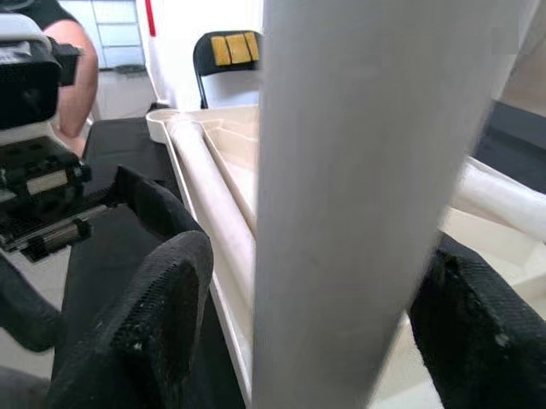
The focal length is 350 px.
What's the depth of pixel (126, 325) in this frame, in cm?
The depth is 6.0 cm.

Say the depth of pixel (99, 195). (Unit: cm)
20.6 cm.

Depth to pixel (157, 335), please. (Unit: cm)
Around 6.3 cm.

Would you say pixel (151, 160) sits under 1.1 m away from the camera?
yes

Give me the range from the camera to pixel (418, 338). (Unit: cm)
7.8 cm.

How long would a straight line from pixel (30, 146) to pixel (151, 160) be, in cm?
30.8 cm or so.

